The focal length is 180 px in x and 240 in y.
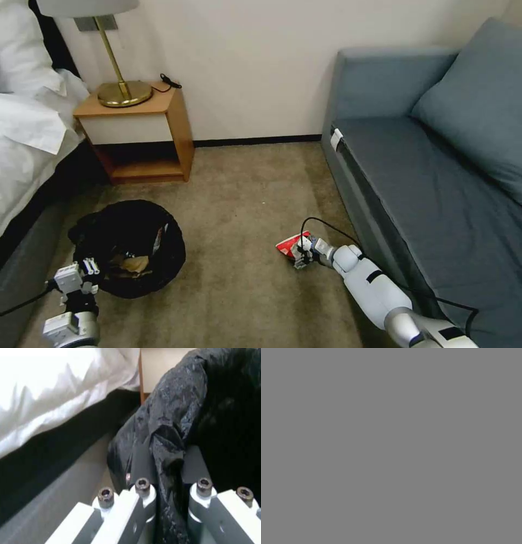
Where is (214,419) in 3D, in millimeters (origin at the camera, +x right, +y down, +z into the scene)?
(76, -18, 160)

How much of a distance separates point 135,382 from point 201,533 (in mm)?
696

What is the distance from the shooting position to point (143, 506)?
0.293 ft

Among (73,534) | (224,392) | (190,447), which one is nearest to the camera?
(73,534)

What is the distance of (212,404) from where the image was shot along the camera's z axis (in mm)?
150

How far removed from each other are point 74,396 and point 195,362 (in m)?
0.383

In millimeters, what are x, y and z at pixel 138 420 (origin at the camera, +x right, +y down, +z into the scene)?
(6, -15, 145)

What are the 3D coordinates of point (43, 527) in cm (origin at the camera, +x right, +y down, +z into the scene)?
(-20.9, 14.8, 47.1)

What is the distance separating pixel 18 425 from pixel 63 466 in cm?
19.8

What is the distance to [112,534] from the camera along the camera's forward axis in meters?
0.070

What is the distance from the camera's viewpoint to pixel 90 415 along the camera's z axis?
0.598m

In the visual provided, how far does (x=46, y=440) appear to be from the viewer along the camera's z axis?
0.447m

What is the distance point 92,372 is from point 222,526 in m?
0.477

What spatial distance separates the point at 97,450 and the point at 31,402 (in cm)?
40.2

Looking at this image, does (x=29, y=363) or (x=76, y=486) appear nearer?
(x=29, y=363)

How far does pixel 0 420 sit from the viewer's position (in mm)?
308

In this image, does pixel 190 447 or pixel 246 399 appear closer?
pixel 190 447

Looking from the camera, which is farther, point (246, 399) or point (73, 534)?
point (246, 399)

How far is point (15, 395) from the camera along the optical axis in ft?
1.068

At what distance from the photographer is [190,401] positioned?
4.46 inches

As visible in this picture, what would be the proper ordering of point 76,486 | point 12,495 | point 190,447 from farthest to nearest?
1. point 76,486
2. point 12,495
3. point 190,447

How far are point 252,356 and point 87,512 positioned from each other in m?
0.159

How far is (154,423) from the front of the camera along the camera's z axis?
11.1 cm
